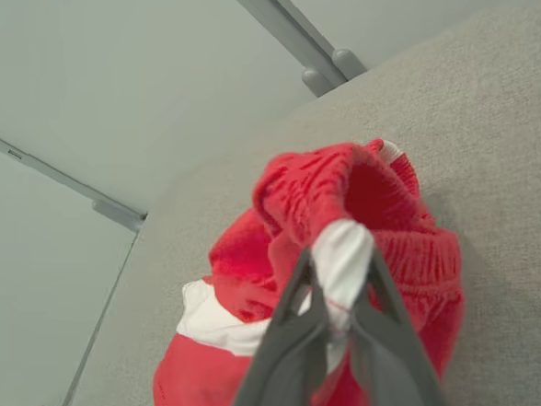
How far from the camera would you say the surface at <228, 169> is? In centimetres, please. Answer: 47.2
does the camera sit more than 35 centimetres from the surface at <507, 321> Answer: No
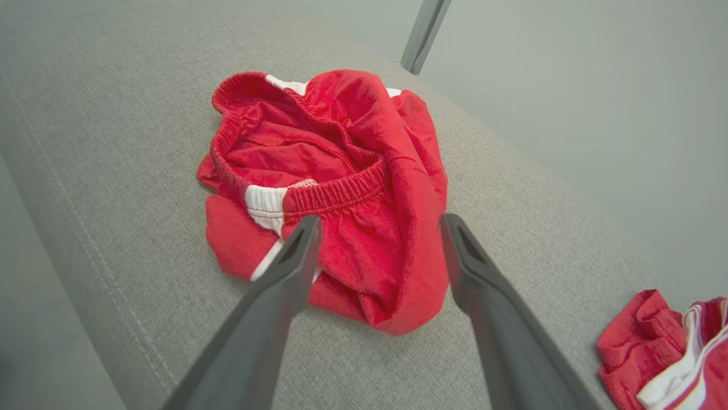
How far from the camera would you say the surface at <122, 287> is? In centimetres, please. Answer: 19.5
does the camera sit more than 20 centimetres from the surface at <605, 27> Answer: Yes
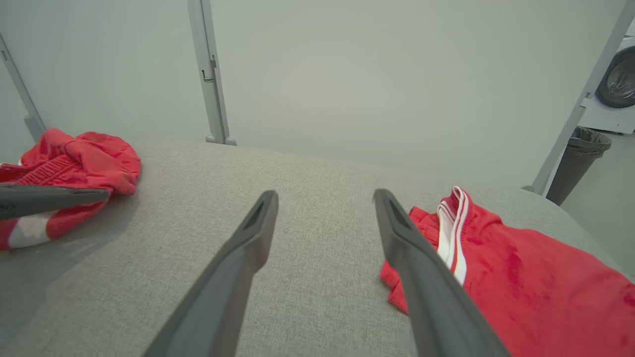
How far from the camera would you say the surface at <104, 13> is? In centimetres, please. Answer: 71.8
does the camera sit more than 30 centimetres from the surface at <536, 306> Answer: No
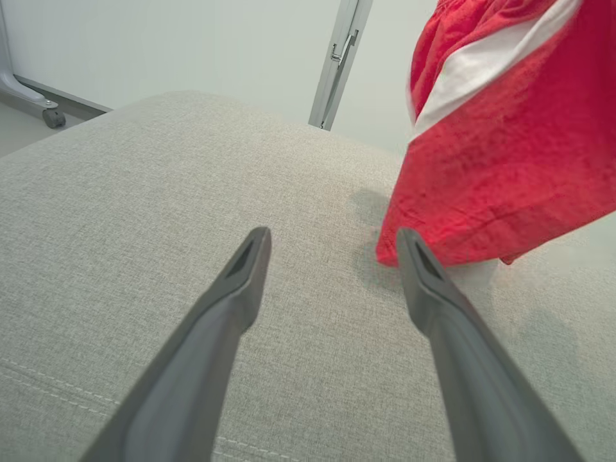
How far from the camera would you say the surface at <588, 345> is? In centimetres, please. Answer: 26.4
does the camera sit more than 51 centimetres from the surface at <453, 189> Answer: No
